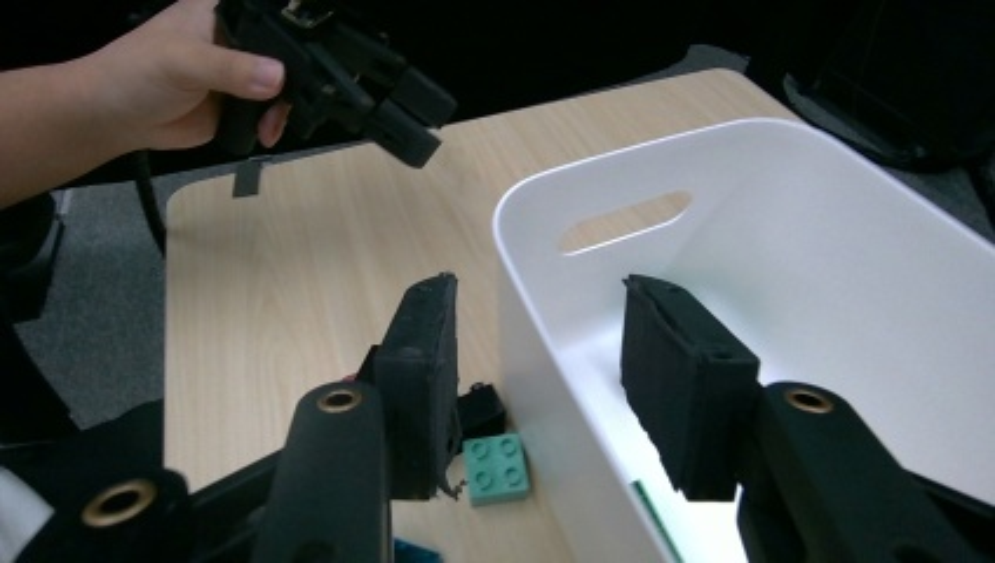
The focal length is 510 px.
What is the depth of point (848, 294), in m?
0.26
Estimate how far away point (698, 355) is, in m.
0.07
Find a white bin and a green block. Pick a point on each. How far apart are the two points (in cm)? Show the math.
White bin: at (834, 268), depth ≈ 26.3 cm
Green block: at (491, 453), depth ≈ 27.8 cm
Offset in the image plane ≈ 20.4 cm
Depth offset = 27.8 − 26.3 = 1.5 cm
Straight-line distance = √(offset in the image plane² + depth offset²) = √(20.4² + 1.5²) = 20.5 cm
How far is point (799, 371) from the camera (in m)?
0.30
